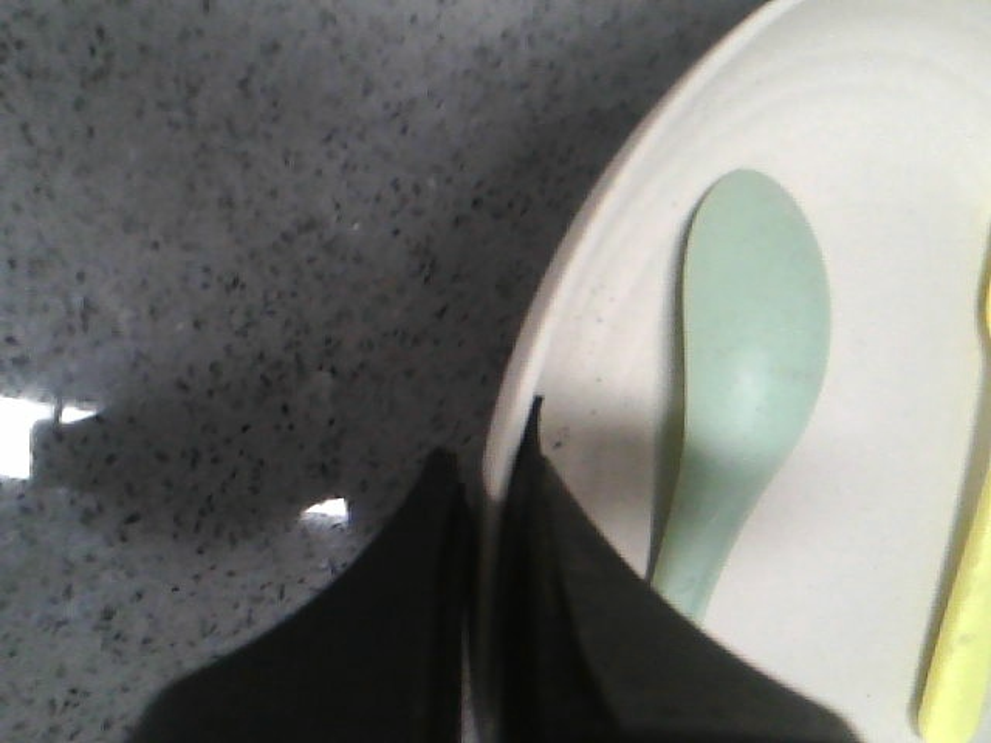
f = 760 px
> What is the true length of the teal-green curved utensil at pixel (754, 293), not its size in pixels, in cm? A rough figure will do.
9 cm
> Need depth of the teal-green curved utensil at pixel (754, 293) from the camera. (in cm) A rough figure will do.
18 cm
